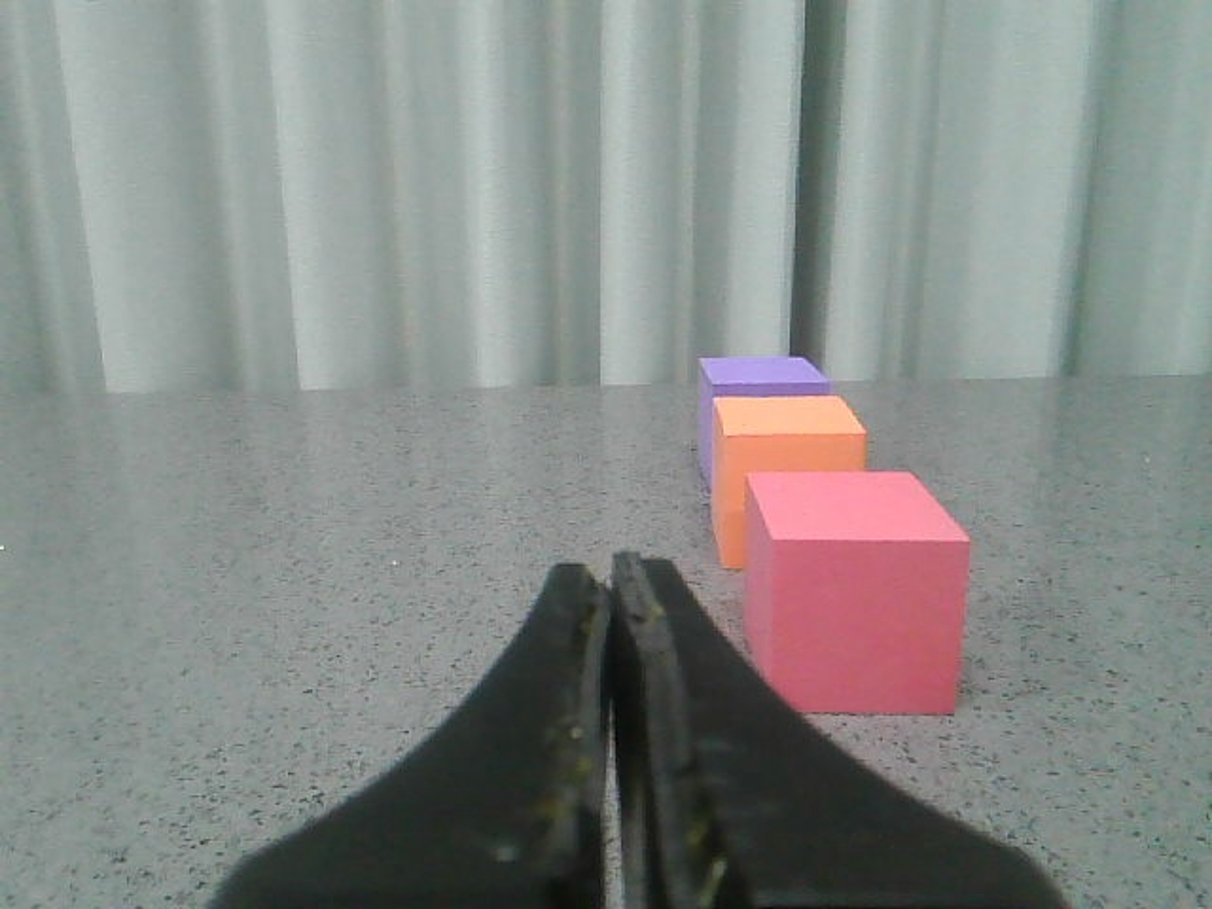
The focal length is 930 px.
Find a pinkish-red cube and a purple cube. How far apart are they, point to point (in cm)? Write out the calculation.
Pinkish-red cube: pixel (856, 578), depth: about 28.4 cm
Purple cube: pixel (726, 377), depth: about 48.5 cm
Offset across the image: about 7.0 cm
Depth offset = 48.5 - 28.4 = 20.1 cm
Straight-line distance = sqrt(offset across the image^2 + depth offset^2) = sqrt(7.0^2 + 20.1^2) = 21.3 cm
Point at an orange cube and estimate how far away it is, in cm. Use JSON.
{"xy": [764, 434], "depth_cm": 38.2}
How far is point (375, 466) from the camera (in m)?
0.53
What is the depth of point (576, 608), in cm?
10.4
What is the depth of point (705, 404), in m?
0.50
